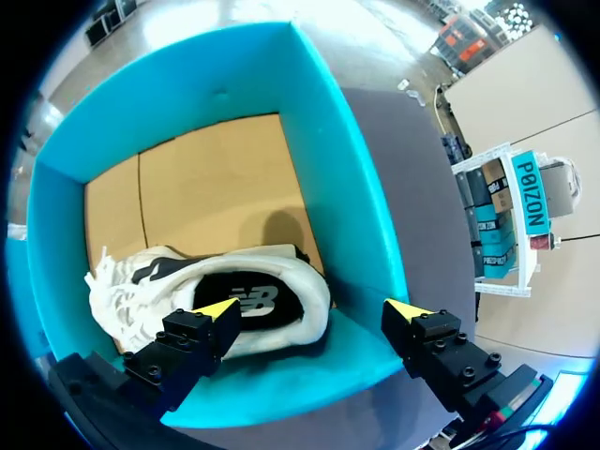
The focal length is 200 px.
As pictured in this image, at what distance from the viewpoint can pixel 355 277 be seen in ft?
0.497

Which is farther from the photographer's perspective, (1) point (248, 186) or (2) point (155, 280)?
(1) point (248, 186)

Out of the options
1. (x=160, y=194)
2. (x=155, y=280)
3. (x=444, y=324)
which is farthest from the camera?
(x=160, y=194)

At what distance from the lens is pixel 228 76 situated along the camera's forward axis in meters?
0.144

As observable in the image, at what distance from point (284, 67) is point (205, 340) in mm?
228

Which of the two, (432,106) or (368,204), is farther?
(432,106)

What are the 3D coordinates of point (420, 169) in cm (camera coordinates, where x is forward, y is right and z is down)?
(29.2, 18.4, -10.5)

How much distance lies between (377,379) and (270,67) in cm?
28.5

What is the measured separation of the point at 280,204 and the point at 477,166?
3.810 feet

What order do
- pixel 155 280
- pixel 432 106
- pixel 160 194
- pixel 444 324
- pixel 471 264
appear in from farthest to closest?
pixel 432 106
pixel 471 264
pixel 160 194
pixel 155 280
pixel 444 324

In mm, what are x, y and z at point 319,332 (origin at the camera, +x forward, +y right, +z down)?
(108, 4, 61)

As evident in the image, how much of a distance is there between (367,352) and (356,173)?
12.6cm

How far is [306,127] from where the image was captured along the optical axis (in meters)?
0.158

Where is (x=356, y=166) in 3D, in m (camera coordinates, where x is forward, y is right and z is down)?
(0.107, 0.025, -0.037)

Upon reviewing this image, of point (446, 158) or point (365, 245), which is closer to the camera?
point (365, 245)

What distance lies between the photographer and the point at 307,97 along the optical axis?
133 millimetres

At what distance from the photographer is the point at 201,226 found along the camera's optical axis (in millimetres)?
200

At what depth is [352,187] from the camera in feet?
0.391

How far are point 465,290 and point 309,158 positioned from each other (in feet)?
1.265

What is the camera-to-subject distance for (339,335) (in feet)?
0.528

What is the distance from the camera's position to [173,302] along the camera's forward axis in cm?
9.9

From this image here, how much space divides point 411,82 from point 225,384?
2378mm

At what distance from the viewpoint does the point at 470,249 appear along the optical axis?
311 mm
